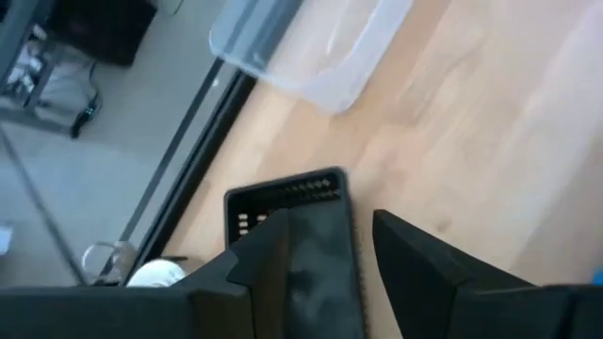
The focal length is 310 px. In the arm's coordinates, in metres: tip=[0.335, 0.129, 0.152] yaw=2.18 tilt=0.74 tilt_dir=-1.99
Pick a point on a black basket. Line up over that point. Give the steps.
Black basket: pixel (282, 200)
Going straight down, the gripper lands at: (401, 242)
Error right in the image ≈ -0.100 m
Error up in the image ≈ 0.040 m
Image right, in the arm's axes = (cos(yaw), sin(yaw)) = (cos(2.18), sin(2.18)) = (-0.572, 0.820)
Image up, in the arm's axes = (-sin(yaw), cos(yaw)) = (-0.820, -0.572)
Move = error right × image right + error up × image up = -0.100 × (-0.572, 0.820) + 0.040 × (-0.820, -0.572) = (0.024, -0.105) m
New position = tip + move = (0.335, 0.129) + (0.024, -0.105) = (0.359, 0.024) m
Distance to move = √(0.024² + (-0.105)²) = 0.108 m
Lined up already (within 0.02 m)? 0.108 ≥ 0.02, so no
